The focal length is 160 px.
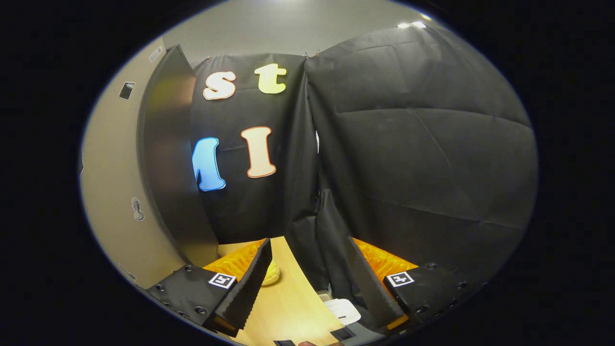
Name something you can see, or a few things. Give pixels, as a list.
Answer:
- wooden table [288, 303]

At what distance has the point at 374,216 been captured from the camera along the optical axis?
523mm

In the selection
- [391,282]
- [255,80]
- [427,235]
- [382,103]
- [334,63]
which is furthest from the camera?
[255,80]

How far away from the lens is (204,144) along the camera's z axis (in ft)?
1.990

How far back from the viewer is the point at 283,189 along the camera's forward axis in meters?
0.863

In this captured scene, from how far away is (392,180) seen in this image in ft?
1.459

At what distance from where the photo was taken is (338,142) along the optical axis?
25.42 inches

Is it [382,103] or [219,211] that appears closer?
[382,103]

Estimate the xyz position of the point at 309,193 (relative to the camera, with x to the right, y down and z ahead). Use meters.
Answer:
(0.006, 0.109, 0.841)

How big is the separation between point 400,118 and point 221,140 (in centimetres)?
77.7

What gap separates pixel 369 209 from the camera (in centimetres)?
54.2

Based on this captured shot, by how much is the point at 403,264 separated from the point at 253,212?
82.2cm

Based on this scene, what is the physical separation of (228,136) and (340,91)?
0.592m

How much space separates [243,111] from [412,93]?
2.492 ft

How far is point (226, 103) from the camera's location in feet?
2.077

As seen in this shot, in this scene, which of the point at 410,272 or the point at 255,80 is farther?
the point at 255,80

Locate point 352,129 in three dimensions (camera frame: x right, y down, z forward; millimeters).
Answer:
(172, -207, 552)

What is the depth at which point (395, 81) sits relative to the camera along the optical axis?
14.17 inches
